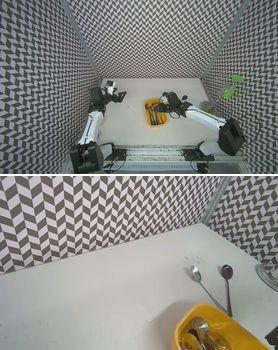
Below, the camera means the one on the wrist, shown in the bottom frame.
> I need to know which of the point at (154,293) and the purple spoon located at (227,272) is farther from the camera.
the purple spoon located at (227,272)
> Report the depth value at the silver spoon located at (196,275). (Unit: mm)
about 595 mm
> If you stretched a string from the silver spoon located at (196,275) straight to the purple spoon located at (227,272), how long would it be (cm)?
about 11.6 cm
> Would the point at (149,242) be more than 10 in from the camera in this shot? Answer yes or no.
yes
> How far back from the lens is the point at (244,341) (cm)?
about 42.8 cm
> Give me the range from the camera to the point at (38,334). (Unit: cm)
about 33.2 cm
